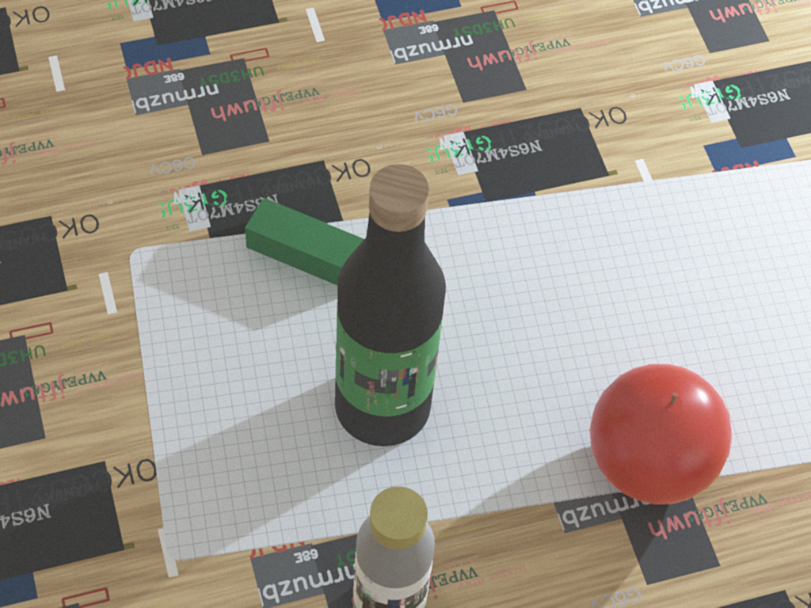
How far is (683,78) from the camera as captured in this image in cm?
120.8

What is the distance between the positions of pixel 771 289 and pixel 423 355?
0.916 feet

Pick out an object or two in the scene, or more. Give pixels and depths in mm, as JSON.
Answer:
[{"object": "bottle", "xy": [389, 316], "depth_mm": 921}]

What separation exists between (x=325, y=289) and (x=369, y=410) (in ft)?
0.402

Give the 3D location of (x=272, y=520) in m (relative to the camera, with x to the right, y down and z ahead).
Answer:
(-0.079, 0.129, 1.017)

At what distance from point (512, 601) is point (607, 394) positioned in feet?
0.437

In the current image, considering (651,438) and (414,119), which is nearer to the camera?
(651,438)

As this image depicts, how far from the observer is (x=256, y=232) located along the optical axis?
1.095m

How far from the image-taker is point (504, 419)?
41.73 inches

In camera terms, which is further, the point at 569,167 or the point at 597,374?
the point at 569,167

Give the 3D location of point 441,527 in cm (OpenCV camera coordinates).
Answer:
(2.1, 13.3, 102.0)

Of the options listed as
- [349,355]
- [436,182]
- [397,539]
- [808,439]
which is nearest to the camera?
[397,539]

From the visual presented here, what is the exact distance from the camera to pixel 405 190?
864 millimetres

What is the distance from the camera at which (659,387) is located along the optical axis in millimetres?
990

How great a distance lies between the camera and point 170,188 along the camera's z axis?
1139 millimetres

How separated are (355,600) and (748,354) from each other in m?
0.307

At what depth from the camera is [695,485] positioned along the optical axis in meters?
0.990

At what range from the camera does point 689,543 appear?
1022 millimetres
